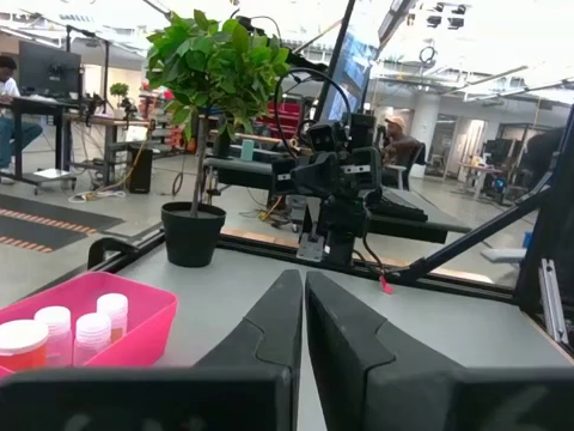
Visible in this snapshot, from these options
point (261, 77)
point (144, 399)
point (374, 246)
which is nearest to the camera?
point (144, 399)

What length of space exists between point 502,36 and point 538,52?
32.5 cm

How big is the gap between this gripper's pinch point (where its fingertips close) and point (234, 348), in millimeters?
49

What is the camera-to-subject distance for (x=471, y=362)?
448 mm

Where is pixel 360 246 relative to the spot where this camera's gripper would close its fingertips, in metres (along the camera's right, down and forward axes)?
(0.130, 0.037, 0.614)

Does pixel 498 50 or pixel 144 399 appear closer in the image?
pixel 144 399

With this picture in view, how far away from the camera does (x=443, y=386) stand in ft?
0.127

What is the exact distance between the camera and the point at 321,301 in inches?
3.39

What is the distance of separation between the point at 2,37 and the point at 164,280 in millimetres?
4535

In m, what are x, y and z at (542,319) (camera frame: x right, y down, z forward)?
(0.389, 0.158, 0.603)

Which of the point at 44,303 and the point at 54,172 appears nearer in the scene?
the point at 44,303

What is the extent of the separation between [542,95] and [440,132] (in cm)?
87.7

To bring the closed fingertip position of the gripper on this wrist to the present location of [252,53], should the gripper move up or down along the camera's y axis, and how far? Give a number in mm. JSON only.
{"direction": "up", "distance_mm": 252}

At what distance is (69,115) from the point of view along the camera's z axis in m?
3.209

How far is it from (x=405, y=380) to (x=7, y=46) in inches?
192.68

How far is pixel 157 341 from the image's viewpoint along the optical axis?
34.9cm

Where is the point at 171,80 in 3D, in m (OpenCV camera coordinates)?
(-0.164, -0.191, 0.543)

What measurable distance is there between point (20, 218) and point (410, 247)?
100.75 inches

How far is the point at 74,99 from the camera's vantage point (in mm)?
3272

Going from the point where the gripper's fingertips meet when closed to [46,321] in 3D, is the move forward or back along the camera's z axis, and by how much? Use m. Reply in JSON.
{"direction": "forward", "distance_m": 0.193}

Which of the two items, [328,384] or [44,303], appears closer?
[328,384]

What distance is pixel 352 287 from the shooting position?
0.567 m

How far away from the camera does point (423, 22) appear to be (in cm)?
334.4

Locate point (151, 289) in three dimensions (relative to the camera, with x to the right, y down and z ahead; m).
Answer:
(-0.136, 0.073, 0.379)

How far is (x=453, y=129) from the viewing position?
351.9 cm

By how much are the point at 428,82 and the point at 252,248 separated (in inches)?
131.51

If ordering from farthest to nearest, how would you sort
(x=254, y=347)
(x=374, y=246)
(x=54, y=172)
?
(x=54, y=172) > (x=374, y=246) > (x=254, y=347)
